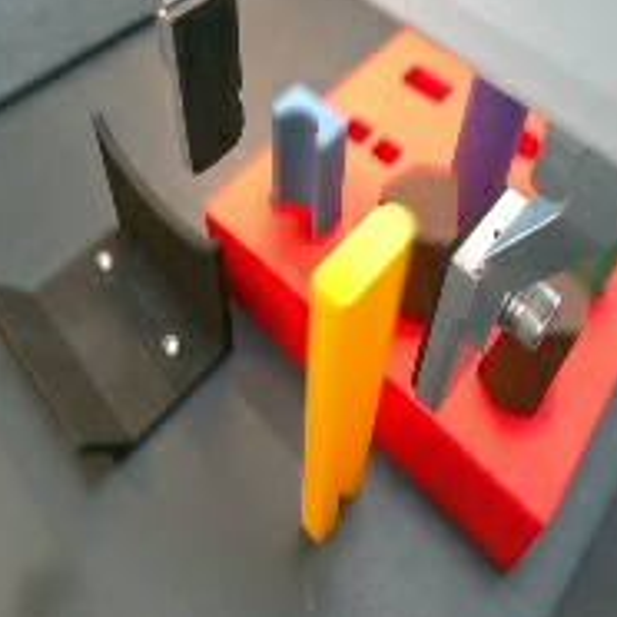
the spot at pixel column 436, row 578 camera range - 11 in
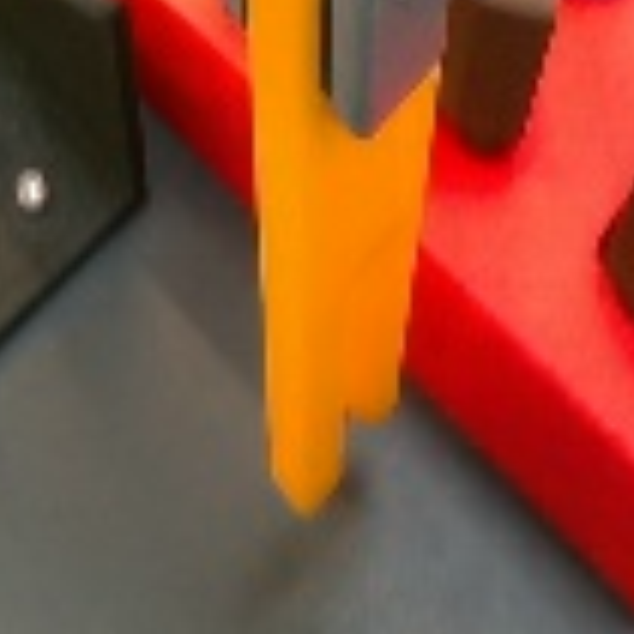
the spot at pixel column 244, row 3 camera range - 6 in
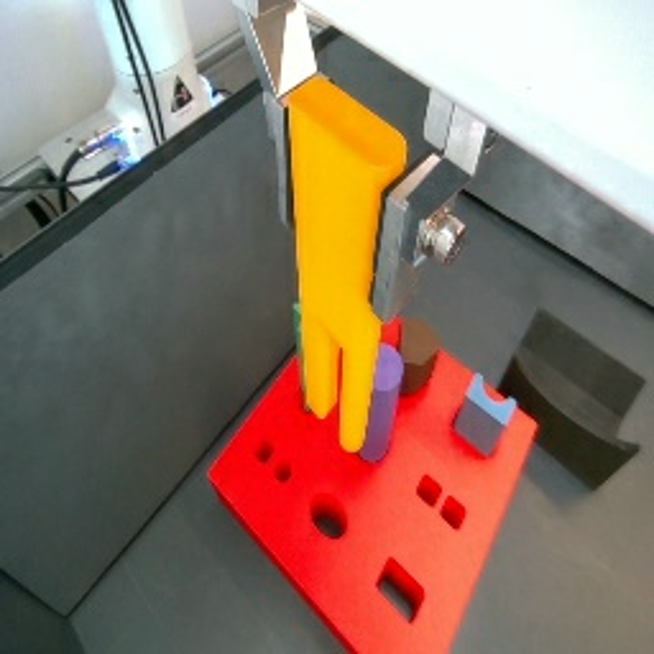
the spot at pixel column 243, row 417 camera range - 18 in
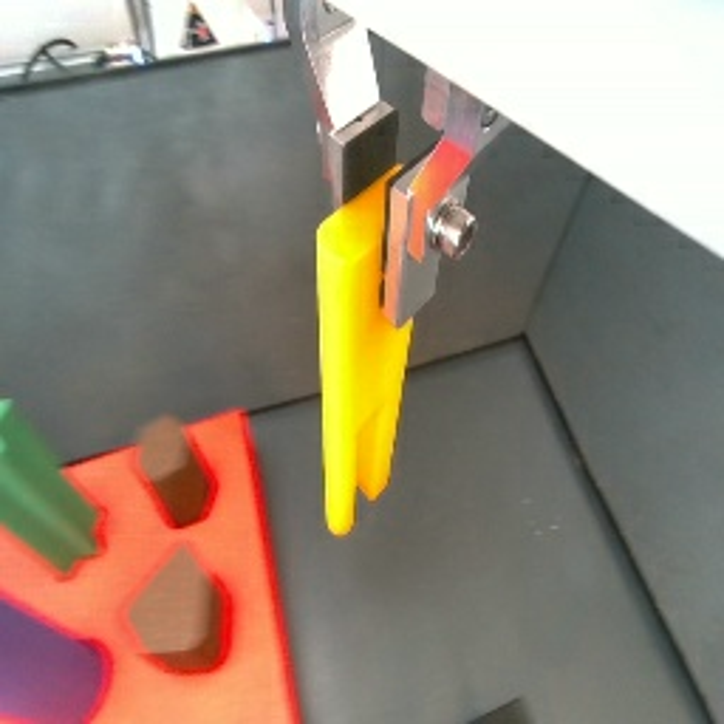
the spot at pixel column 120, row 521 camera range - 11 in
